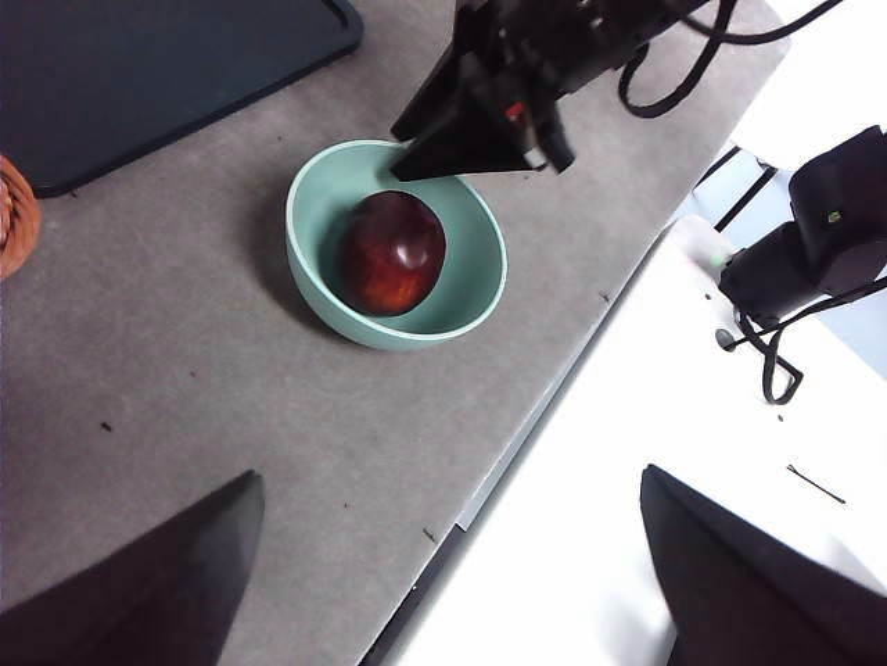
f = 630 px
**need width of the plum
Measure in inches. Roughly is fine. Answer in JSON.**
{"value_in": 2}

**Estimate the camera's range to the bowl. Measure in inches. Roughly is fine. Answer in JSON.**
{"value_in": 13}

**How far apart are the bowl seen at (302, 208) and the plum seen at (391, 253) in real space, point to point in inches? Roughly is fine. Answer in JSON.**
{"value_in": 2}

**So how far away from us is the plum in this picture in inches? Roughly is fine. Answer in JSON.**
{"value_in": 12}

